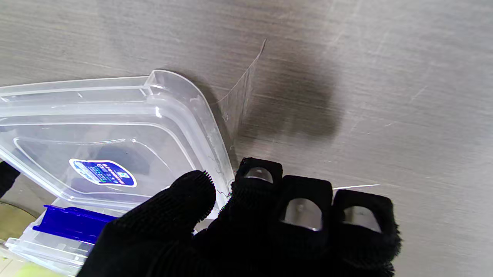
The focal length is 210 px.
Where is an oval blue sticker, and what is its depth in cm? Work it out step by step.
Position in the image: (103, 172)
Opposite edges: (75, 170), (131, 174)
Apparent span = √((131 − 75)² + (174 − 170)²) = 56 px
True span ≈ 5.8 cm
Depth = focal length × true span ÷ apparent span = 210 × 5.8 ÷ 56 = 21.8 cm
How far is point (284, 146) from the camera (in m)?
0.136
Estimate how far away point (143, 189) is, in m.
0.238
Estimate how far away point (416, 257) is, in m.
0.232
